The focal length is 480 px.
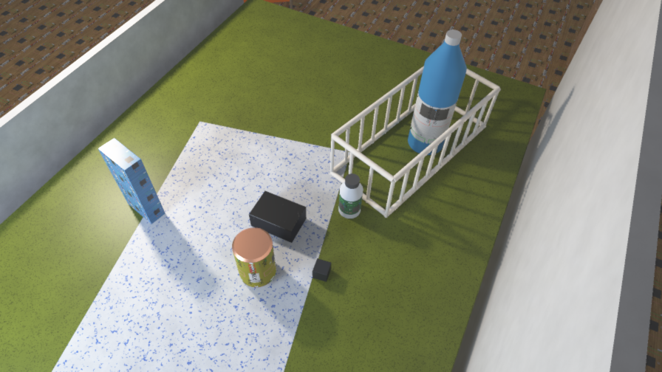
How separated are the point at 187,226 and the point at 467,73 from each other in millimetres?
739

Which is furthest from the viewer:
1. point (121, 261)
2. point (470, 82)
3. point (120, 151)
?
point (470, 82)

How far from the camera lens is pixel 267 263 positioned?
2.911ft

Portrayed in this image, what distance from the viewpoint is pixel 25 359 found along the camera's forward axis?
851 mm

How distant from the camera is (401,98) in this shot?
1158mm

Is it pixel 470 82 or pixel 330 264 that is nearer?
pixel 330 264

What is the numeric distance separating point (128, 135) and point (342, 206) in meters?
0.57

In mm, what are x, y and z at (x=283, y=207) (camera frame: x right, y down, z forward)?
(-100, 46, 1006)

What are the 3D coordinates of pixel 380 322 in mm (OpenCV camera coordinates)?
(94, 259, 907)

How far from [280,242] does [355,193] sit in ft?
0.62

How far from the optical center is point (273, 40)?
4.671ft

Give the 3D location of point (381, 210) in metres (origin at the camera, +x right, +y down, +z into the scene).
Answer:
(0.110, 0.054, 1.047)

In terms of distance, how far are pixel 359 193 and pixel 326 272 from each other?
0.18 meters

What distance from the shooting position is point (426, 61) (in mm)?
1005

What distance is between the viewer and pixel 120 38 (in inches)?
46.52

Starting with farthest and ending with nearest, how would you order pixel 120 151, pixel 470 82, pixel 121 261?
pixel 470 82
pixel 121 261
pixel 120 151

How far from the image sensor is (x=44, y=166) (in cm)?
112.0

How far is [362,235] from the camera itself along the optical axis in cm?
102.3

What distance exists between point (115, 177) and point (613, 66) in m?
0.90

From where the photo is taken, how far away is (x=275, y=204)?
1.01 meters

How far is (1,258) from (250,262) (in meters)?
0.53

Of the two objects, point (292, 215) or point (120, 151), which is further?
point (292, 215)

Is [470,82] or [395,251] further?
[470,82]
